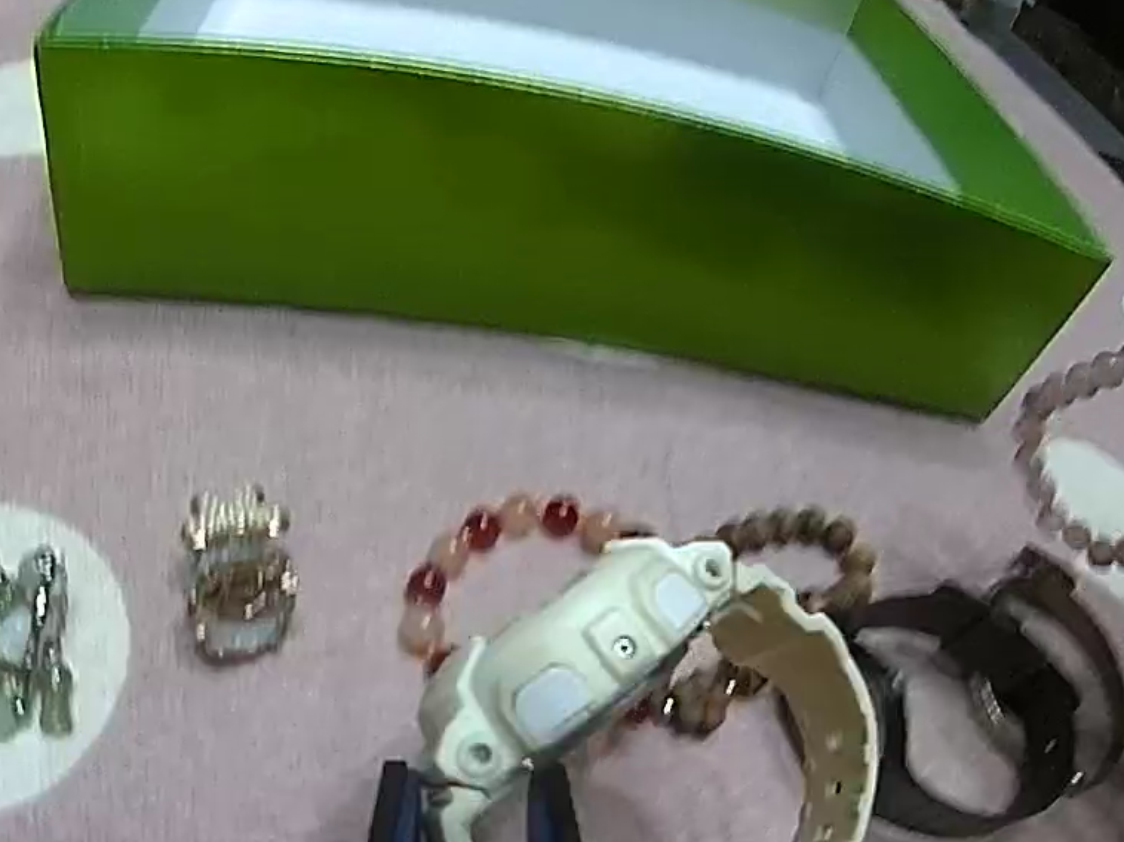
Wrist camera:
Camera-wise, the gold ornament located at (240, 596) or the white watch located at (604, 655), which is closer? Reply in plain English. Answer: Looking at the gold ornament located at (240, 596) and the white watch located at (604, 655), the camera sits closer to the white watch.
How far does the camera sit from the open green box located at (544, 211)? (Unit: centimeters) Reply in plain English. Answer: From where the picture was taken, the open green box located at (544, 211) is about 19.6 cm away.
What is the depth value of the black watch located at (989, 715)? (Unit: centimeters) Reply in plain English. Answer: The range from the camera to the black watch located at (989, 715) is 19.6 cm.
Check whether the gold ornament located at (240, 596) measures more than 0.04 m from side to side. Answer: No
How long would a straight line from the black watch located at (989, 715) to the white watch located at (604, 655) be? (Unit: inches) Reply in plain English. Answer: The 3D distance between the black watch located at (989, 715) and the white watch located at (604, 655) comes to 5.8 in.
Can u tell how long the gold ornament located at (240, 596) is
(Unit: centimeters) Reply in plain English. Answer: Judging from the image, the gold ornament located at (240, 596) is about 3.3 cm long.
